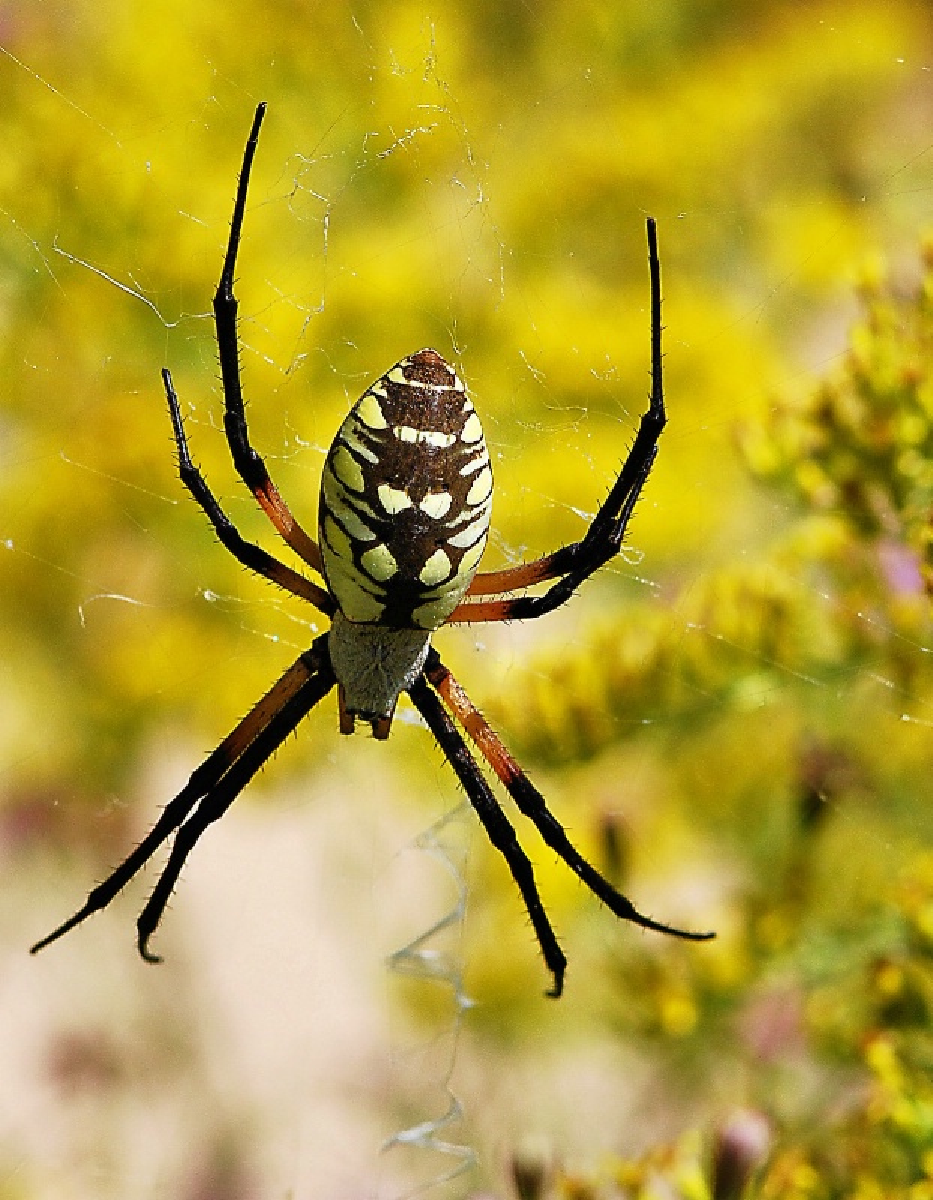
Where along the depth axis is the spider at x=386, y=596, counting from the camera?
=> ~12.0 cm
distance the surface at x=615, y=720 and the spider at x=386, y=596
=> ~2.4 cm
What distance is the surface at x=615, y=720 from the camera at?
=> ~13.5 cm
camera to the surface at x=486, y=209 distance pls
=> ~15.1 cm
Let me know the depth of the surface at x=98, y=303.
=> ~14.4 cm
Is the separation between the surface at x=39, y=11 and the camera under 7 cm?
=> no
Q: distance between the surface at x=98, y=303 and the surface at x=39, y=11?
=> ~2.2 cm
